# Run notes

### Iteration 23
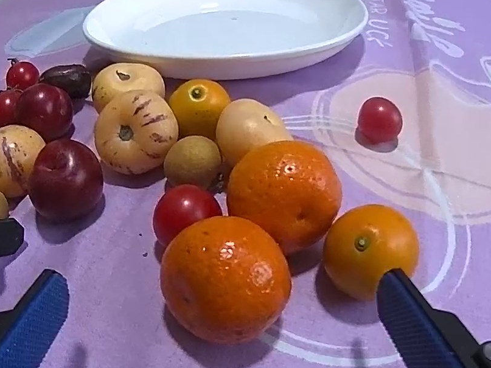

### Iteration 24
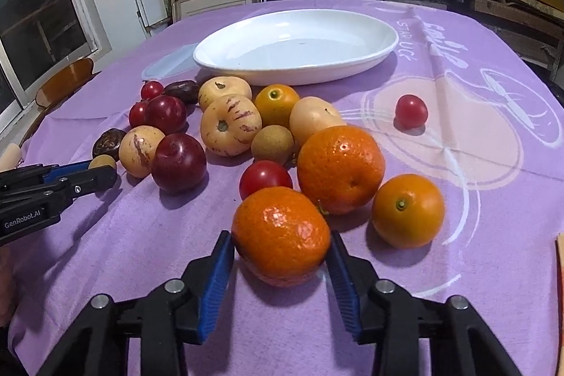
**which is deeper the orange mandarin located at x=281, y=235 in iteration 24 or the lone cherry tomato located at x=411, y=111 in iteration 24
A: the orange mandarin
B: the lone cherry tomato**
B

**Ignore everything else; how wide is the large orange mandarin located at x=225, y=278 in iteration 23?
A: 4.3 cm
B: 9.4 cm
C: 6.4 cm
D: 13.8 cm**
A

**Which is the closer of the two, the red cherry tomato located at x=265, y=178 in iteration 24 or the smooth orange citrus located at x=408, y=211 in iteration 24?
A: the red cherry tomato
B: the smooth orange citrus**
B

